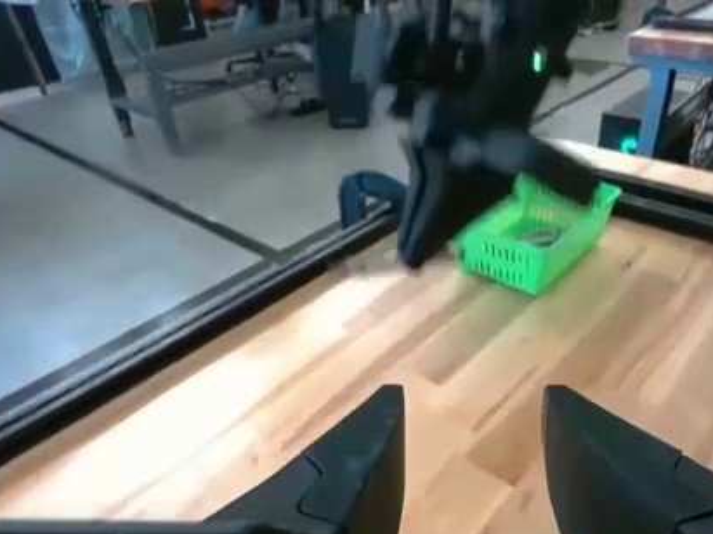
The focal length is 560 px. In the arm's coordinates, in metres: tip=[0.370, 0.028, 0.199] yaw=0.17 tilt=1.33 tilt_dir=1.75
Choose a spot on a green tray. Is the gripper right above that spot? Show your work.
Green tray: pixel (526, 266)
Where the gripper would land: below the picture
Error right in the picture ≈ 0.069 m
Error up in the picture ≈ 0.349 m
Picture right, in the arm's axes = (cos(yaw), sin(yaw)) = (cos(0.17), sin(0.17)) = (0.986, 0.169)
Picture up, in the arm's axes = (-sin(yaw), cos(yaw)) = (-0.169, 0.986)
Move = error right × picture right + error up × picture up = 0.069 × (0.986, 0.169) + 0.349 × (-0.169, 0.986) = (0.009, 0.356) m
Target = tip + move = (0.370, 0.028) + (0.009, 0.356) = (0.379, 0.384) m
Length of the move = √(0.009² + 0.356²) = 0.356 m
Lined up (within 0.02 m)? 0.356 ≥ 0.02, so no
